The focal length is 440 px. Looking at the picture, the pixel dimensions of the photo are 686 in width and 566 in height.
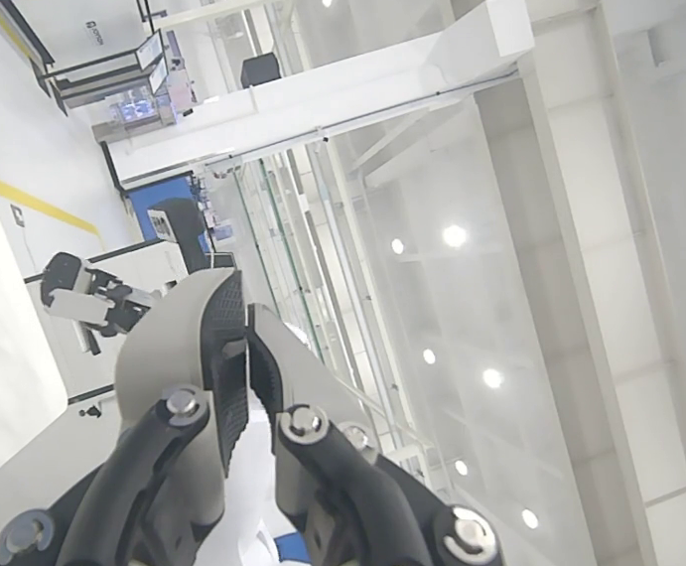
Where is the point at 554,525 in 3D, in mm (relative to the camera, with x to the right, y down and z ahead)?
(1682, 2056, 4233)

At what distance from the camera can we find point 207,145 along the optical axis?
3.178 m

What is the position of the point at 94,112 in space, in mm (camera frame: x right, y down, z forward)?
(-1820, -1249, 2912)

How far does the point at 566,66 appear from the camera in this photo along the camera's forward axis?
3.469m

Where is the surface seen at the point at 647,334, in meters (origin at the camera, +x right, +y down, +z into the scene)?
(1.967, 0.351, 3.570)

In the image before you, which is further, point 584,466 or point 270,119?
point 584,466

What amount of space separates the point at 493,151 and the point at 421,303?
1575mm

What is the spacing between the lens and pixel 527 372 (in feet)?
13.583

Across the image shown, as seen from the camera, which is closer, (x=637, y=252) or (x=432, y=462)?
(x=637, y=252)

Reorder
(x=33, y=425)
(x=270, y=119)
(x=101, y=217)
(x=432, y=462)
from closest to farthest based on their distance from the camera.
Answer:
(x=33, y=425) → (x=101, y=217) → (x=270, y=119) → (x=432, y=462)

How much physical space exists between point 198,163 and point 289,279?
1.770m

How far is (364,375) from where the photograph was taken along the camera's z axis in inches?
198.88

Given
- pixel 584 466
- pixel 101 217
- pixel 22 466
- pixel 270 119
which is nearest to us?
pixel 22 466

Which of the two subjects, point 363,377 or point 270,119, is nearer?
point 270,119

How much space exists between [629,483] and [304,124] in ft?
11.158

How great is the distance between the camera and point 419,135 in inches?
167.94

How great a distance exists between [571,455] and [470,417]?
872 millimetres

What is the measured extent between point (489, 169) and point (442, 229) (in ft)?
2.141

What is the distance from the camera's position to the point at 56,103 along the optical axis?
2.277m

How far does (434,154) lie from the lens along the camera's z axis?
420.8 cm

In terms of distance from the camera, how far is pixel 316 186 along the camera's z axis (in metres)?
4.798

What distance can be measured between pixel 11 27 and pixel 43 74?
254mm

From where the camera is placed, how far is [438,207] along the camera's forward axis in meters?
4.315
